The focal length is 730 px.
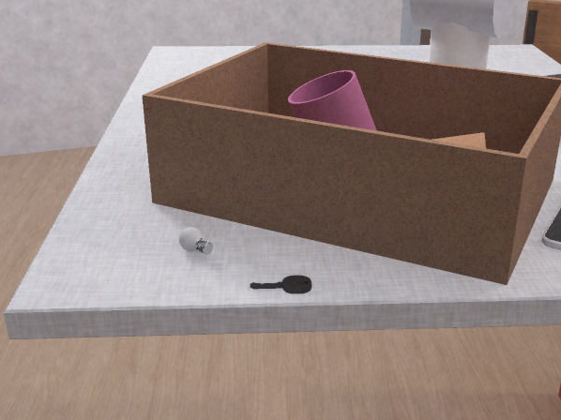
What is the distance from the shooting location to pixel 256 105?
94.5 cm

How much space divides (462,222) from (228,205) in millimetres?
241

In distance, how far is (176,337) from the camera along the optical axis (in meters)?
2.115

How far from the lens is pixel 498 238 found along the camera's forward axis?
621mm

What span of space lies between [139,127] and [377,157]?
0.465 metres

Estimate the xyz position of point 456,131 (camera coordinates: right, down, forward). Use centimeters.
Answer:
(21.0, -9.4, 86.7)

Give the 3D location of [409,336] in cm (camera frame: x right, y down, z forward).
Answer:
(37.5, 36.7, 210.5)

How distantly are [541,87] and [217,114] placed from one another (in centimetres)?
36.5

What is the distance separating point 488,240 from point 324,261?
0.150m

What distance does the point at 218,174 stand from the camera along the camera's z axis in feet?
2.414

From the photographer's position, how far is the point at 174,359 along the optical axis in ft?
6.629

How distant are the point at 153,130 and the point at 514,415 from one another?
139.9 cm

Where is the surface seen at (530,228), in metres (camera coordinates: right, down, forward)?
(0.249, 0.018, 0.719)

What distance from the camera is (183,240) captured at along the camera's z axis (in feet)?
2.242

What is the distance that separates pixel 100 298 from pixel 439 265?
0.984 ft

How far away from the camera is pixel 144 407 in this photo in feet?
6.058

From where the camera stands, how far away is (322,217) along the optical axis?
697 millimetres

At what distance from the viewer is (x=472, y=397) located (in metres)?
1.859
